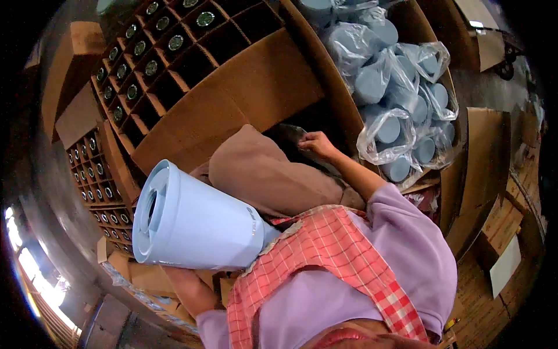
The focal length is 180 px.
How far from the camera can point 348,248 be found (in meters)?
0.19

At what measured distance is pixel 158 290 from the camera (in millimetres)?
693

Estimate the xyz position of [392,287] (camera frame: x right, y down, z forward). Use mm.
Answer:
(119, 114, 129)

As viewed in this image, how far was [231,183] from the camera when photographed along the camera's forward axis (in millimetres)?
297

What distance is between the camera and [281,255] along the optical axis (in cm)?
24.2

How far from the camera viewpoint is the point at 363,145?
0.41m

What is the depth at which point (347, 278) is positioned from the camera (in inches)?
6.38

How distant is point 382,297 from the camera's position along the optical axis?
12.7cm

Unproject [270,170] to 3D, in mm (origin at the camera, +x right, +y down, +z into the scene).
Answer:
(-9, -9, 308)

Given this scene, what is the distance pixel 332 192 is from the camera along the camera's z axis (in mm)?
364

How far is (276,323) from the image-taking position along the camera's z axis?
0.536ft

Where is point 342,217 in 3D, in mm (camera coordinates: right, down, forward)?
(95, 59, 240)
